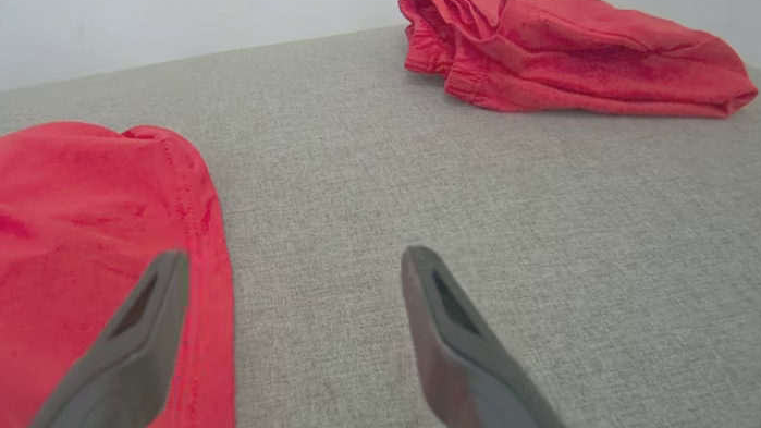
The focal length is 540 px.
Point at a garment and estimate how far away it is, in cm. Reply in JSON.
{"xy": [534, 48], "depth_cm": 27.0}
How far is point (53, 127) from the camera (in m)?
0.253
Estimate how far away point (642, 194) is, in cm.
22.8
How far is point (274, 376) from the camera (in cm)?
17.7
